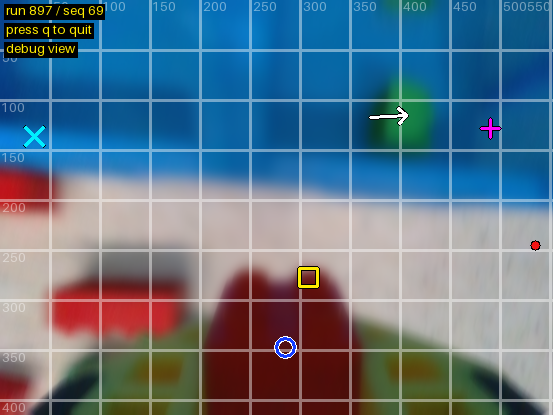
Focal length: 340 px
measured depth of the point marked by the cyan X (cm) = 14.5
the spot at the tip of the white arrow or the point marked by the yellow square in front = point marked by the yellow square
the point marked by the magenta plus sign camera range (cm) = 18.6
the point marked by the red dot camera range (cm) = 20.9
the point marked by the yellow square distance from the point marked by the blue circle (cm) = 3.0
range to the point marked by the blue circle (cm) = 6.6
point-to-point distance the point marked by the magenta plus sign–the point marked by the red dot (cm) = 8.3
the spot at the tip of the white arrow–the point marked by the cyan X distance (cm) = 17.6
